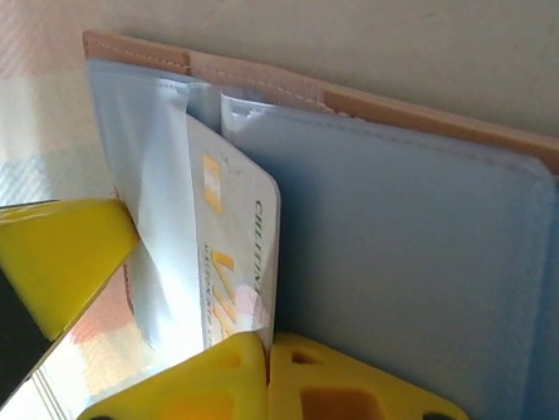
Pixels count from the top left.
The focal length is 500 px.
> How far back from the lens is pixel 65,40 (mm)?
roughly 176 mm
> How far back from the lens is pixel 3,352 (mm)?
roughly 130 mm
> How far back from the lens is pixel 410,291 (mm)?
roughly 71 mm
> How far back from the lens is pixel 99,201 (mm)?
roughly 147 mm
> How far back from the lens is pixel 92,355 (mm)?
roughly 276 mm
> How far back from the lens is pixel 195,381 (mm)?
roughly 74 mm
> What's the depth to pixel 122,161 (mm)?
roughly 145 mm
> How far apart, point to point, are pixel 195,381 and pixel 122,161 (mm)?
roughly 88 mm
